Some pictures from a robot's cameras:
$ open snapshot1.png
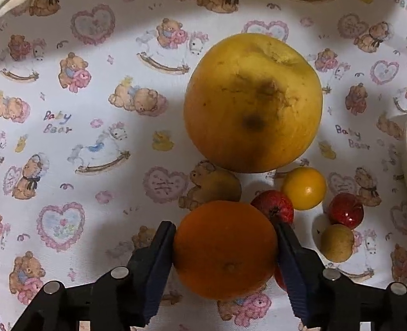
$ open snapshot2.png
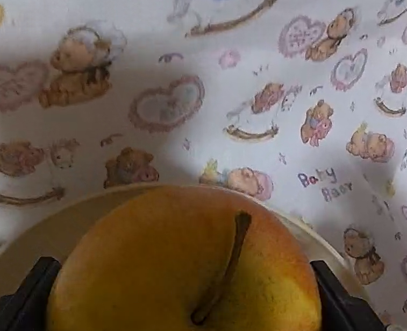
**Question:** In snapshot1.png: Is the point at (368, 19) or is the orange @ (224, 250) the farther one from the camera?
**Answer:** the point at (368, 19)

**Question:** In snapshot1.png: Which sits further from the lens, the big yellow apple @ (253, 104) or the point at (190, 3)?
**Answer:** the point at (190, 3)

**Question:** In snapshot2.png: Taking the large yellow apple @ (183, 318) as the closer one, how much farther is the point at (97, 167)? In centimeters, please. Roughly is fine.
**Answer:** around 8 cm

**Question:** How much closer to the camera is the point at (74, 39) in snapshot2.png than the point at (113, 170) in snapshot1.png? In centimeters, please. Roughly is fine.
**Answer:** 6 cm

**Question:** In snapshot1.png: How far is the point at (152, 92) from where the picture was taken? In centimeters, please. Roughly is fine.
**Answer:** around 18 cm

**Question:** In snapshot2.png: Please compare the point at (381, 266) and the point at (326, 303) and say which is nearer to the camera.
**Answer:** the point at (326, 303)

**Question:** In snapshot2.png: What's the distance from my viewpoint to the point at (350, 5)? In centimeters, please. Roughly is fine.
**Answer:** around 14 cm

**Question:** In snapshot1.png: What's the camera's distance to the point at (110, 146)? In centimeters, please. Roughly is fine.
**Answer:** around 16 cm

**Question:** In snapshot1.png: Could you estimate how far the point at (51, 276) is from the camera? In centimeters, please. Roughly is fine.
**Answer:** around 11 cm

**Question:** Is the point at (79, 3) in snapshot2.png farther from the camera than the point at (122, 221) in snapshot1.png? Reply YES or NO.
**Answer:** NO

